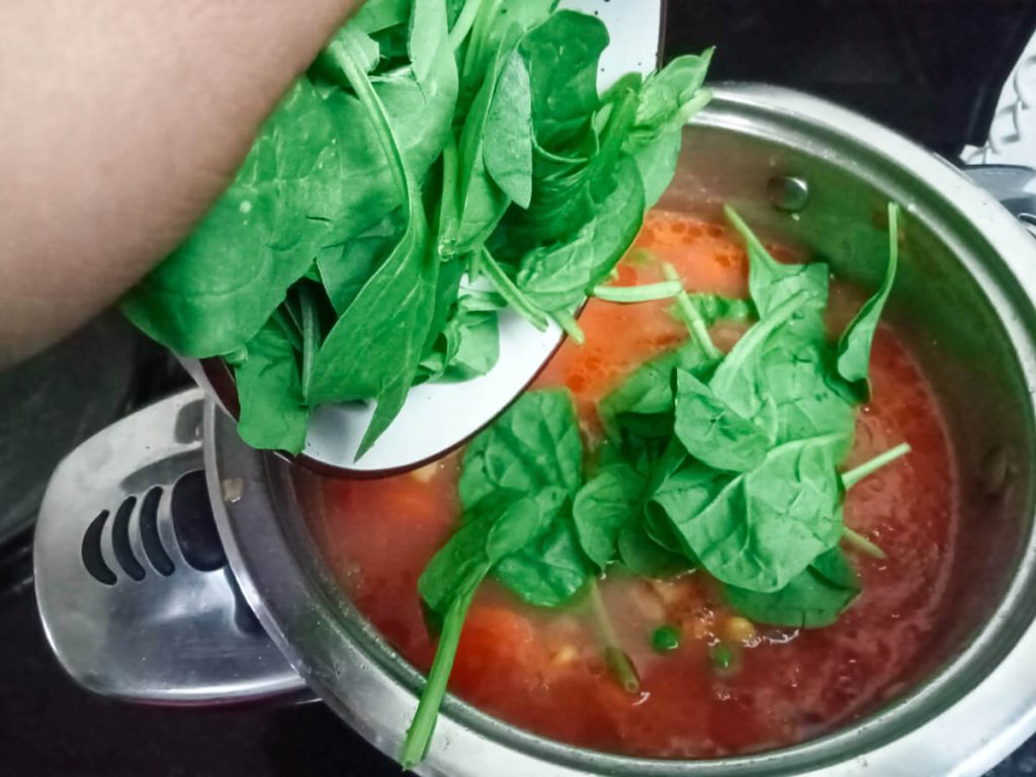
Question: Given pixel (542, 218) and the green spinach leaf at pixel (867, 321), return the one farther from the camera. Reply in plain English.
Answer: Ranking pixel (542, 218) and the green spinach leaf at pixel (867, 321) by depth, the farther comes out as the green spinach leaf at pixel (867, 321).

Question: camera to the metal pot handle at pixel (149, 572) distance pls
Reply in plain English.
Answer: Measured from the camera, the metal pot handle at pixel (149, 572) is 40.2 cm away.

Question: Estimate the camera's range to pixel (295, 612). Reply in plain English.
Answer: The camera is separated from pixel (295, 612) by 37.6 cm.

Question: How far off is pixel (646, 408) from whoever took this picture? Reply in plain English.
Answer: Pixel (646, 408) sits 43.8 cm from the camera.

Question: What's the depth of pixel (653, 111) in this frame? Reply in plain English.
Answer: The estimated depth of pixel (653, 111) from the camera is 37.8 cm.

